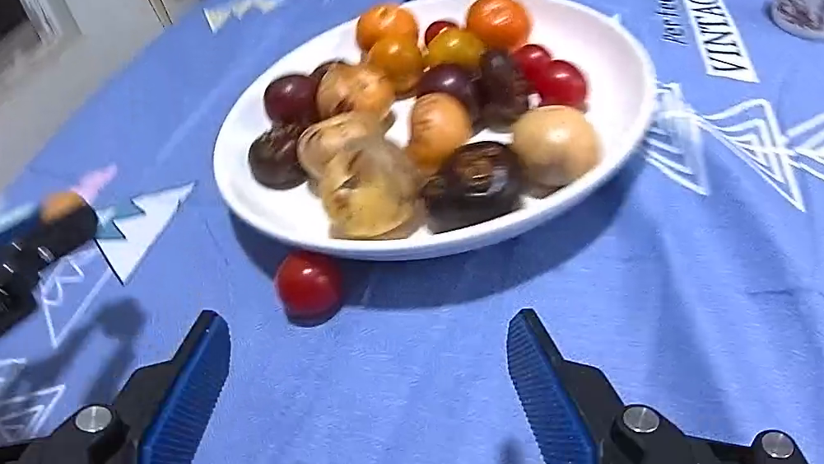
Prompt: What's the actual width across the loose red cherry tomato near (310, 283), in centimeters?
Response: 3.0 centimeters.

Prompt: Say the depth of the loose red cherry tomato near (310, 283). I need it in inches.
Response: 8.6 inches.

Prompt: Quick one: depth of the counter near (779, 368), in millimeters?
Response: 135 millimeters.

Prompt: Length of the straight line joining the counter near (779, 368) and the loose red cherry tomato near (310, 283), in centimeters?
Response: 20.0 centimeters.

